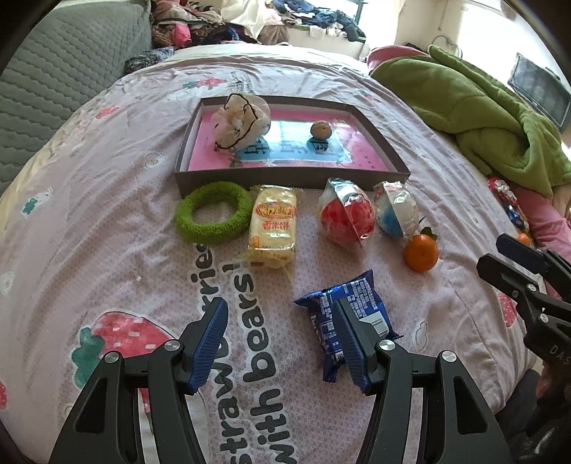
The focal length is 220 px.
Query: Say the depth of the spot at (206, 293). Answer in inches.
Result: 6.5 inches
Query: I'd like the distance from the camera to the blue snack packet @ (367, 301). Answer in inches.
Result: 5.8 inches
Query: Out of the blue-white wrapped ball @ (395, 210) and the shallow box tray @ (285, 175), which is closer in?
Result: The blue-white wrapped ball
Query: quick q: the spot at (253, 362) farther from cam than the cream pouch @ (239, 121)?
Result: No
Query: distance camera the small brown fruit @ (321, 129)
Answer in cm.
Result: 29.8 centimeters
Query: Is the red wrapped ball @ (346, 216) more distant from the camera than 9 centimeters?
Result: Yes
